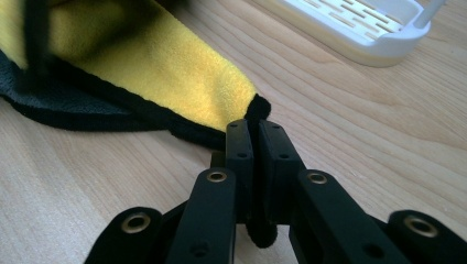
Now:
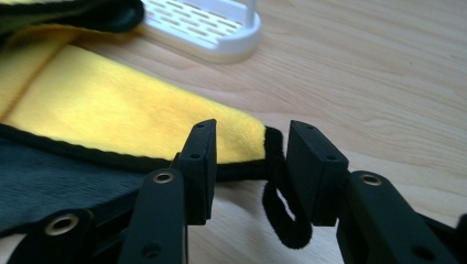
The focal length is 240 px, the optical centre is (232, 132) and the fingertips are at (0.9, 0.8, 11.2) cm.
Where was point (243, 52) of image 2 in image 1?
[399, 56]
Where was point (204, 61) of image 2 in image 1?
[344, 57]
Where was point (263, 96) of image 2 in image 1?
[422, 118]
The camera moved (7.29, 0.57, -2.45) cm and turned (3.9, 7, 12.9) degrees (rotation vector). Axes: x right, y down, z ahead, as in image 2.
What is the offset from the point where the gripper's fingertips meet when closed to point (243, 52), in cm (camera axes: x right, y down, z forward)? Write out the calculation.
In image 1: (399, 56)
Lens distortion: small
Without the rotation = (399, 56) rotated by (-3.9, -7, -12.9) degrees = (339, 49)
Disparity in x = 339 − 243 = 96 px
Pixels from centre = 339 − 232 = 107 px
Depth = (focal length × move right − pixels from centre × move ahead) ÷ disparity = (240 × 7.29 − 107 × (-2.45)) ÷ 96 = (1749.6 − (-262.15)) ÷ 96 = 2011.75 ÷ 96 = 21.0 cm
Right of the camera = (x − centre x) × depth ÷ focal length = (243 − 232) × 21.0 ÷ 240 = 1.0 cm
Down from the camera = (y − centre y) × depth ÷ focal length = (52 − 132) × 21.0 ÷ 240 = -7.0 cm
Offset = (right, down, depth) − fingertips = (1.0, -7.0, 21.0) − (0.9, 0.8, 11.2) = (0.1, -7.8, 9.8) cm
If I closed now, would that point be between the fingertips? no
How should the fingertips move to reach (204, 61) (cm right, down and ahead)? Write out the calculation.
In image 1: (344, 57)
Lens distortion: small
Without the rotation = (344, 57) rotated by (-3.9, -7, -12.9) degrees = (292, 59)
Disparity in x = 292 − 204 = 88 px
Pixels from centre = 292 − 232 = 60 px
Depth = (focal length × move right − pixels from centre × move ahead) ÷ disparity = (240 × 7.29 − 60 × (-2.45)) ÷ 88 = (1749.6 − (-147)) ÷ 88 = 1896.6 ÷ 88 = 21.6 cm
Right of the camera = (x − centre x) × depth ÷ focal length = (204 − 232) × 21.6 ÷ 240 = -2.5 cm
Down from the camera = (y − centre y) × depth ÷ focal length = (61 − 132) × 21.6 ÷ 240 = -6.4 cm
Offset = (right, down, depth) − fingertips = (-2.5, -6.4, 21.6) − (0.9, 0.8, 11.2) = (-3.4, -7.2, 10.4) cm
If I closed now, would that point be between the fingertips? no
